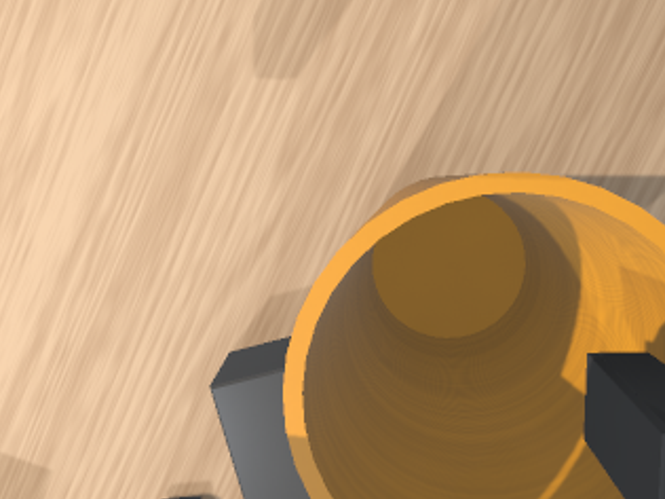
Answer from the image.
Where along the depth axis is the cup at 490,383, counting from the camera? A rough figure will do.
7 inches
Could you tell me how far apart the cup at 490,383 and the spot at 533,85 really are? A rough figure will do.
3 inches
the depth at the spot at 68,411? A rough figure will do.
9 inches
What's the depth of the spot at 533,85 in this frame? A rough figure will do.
8 inches
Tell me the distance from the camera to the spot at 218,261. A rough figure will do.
8 inches
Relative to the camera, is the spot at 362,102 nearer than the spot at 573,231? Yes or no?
No
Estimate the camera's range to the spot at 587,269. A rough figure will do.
6 inches
